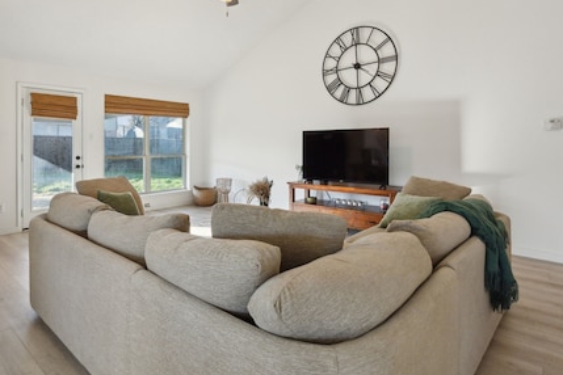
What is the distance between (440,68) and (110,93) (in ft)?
15.2

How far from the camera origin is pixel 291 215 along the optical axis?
1417 millimetres

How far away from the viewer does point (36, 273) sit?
7.09ft

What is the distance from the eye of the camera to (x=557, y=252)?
3.71 metres

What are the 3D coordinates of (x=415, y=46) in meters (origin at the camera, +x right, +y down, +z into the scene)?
(1.58, -1.71, 4.18)

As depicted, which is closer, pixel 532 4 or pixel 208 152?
pixel 532 4

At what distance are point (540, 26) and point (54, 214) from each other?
4.56 meters

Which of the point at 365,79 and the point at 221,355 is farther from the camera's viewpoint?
the point at 365,79

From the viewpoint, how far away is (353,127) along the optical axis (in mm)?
4743

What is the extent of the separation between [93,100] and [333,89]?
3557 mm

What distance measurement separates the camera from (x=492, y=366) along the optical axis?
2032 millimetres

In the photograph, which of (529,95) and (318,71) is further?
(318,71)

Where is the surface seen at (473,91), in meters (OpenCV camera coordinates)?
(2.07, -1.08, 3.93)

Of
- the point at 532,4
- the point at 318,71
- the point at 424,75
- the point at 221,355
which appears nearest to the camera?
the point at 221,355

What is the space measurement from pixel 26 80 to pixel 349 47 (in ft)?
14.1

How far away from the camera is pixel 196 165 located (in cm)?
659

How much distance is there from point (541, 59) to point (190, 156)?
17.1ft

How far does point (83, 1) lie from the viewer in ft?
11.5

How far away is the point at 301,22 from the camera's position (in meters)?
5.01

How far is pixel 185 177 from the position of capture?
6.55m

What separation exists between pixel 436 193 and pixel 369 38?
2.43 meters

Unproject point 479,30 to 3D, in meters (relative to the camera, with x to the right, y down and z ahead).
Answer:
(2.11, -1.71, 3.80)

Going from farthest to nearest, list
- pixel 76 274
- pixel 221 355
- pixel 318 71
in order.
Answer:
pixel 318 71 > pixel 76 274 > pixel 221 355
